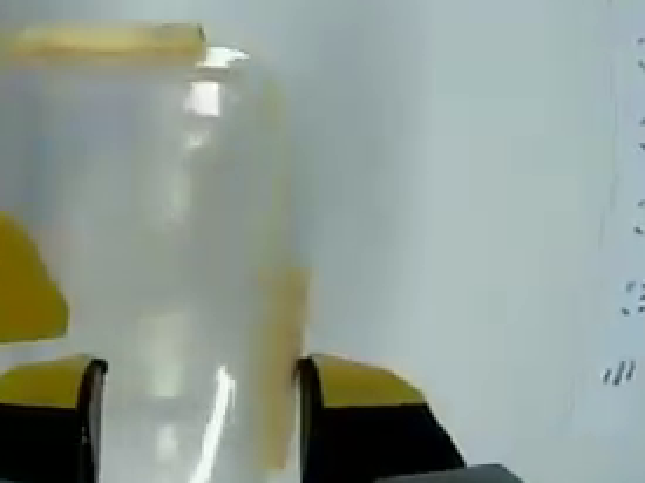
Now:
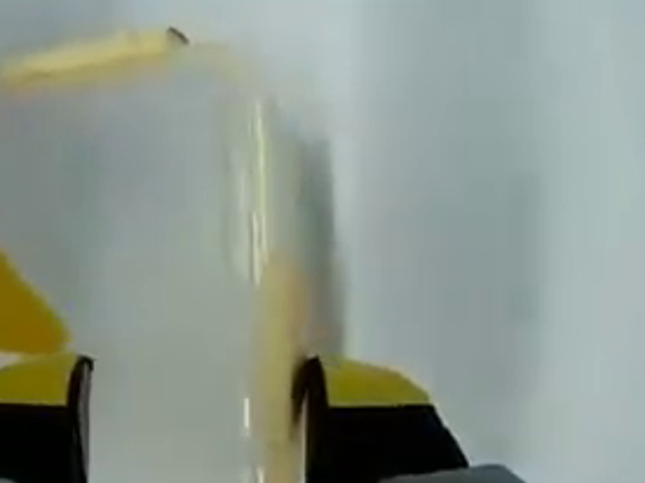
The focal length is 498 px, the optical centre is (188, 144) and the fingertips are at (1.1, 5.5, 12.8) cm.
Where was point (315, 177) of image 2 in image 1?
[298, 176]
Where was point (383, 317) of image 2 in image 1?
[341, 308]
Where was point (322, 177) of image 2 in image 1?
[299, 175]
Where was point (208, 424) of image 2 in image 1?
[193, 409]
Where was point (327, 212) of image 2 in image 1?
[300, 208]
